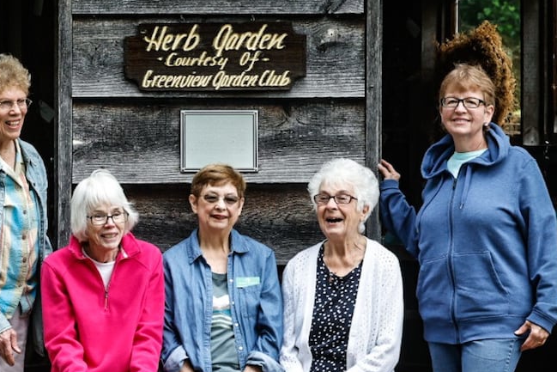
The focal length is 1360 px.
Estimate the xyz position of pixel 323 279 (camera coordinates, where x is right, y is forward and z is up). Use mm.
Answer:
(172, 5292, -363)

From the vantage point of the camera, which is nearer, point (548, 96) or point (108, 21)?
point (108, 21)

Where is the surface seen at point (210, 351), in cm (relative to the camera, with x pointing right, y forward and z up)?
(-26, 518, -63)

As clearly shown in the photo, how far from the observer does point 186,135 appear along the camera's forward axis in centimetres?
538

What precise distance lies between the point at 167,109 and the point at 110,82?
9.9 inches

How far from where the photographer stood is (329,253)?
17.4 ft

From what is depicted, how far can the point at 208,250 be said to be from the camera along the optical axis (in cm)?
524

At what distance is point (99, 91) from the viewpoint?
5.37 metres

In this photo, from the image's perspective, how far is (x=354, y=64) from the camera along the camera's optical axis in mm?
5439

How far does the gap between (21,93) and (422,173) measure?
160cm

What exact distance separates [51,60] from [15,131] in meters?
2.45

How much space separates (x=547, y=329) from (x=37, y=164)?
2.08 metres

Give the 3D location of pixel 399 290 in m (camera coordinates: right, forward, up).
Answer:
(0.46, 5.26, -0.40)

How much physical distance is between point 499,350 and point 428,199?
0.68 metres

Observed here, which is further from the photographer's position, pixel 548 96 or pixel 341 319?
pixel 548 96

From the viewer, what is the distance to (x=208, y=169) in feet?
17.1

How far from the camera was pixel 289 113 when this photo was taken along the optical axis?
5.43 m

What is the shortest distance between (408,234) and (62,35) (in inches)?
62.5

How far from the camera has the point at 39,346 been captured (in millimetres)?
5270

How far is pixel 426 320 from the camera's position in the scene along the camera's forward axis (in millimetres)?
5365
